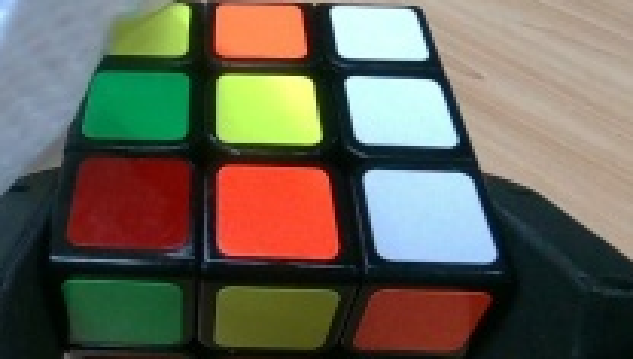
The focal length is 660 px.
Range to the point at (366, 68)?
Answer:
3.6 in.
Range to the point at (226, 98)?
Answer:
3.3 in.
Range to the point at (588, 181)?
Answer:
10.1 in.
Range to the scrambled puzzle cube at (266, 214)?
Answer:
3.0 in.
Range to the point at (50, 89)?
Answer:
3.1 in.
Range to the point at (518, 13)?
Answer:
12.8 in.
